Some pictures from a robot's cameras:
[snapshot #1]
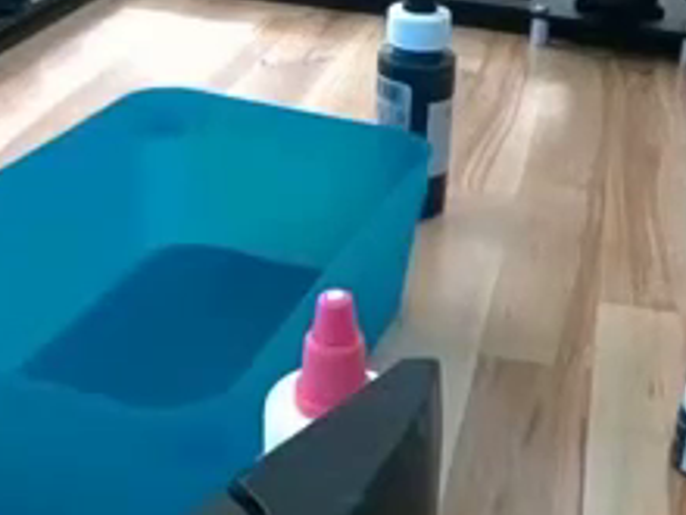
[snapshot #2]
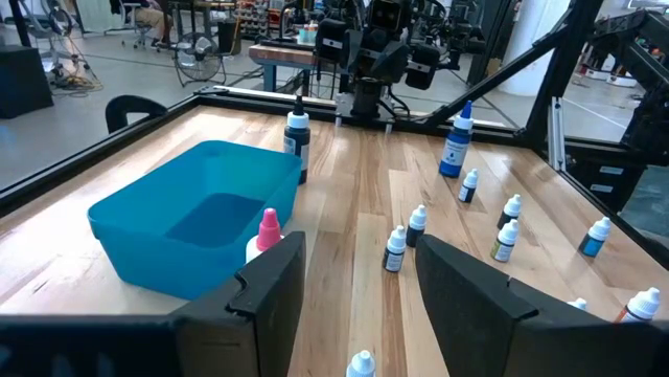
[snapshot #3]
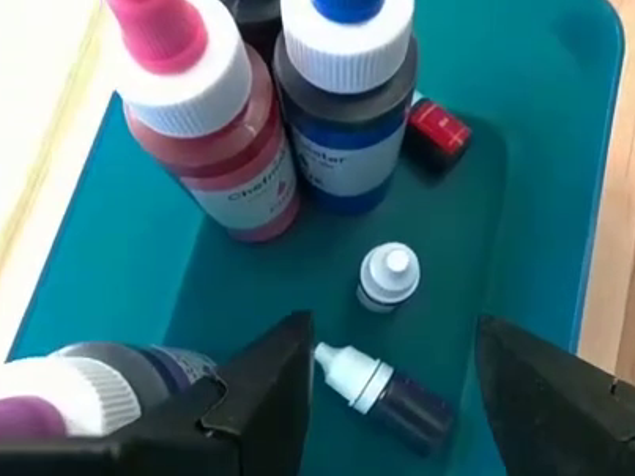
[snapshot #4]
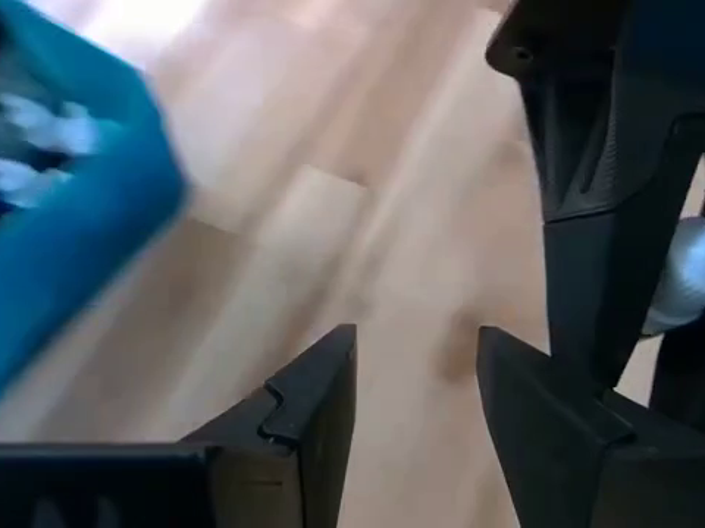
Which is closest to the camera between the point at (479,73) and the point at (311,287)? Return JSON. {"estimate": "point at (311,287)"}
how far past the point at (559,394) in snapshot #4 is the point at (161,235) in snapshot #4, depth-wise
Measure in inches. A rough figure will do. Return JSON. {"estimate_in": 7}
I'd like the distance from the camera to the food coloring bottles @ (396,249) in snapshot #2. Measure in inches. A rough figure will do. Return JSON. {"estimate_in": 13}
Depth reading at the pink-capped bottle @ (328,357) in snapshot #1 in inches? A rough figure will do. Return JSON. {"estimate_in": 8}
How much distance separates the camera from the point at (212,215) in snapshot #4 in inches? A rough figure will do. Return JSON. {"estimate_in": 10}
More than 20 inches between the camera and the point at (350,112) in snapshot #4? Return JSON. {"estimate": false}
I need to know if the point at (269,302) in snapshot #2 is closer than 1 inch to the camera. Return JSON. {"estimate": false}
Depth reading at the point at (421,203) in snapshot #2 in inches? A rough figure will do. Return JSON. {"estimate_in": 18}
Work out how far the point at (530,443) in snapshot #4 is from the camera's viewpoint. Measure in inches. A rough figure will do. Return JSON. {"estimate_in": 3}
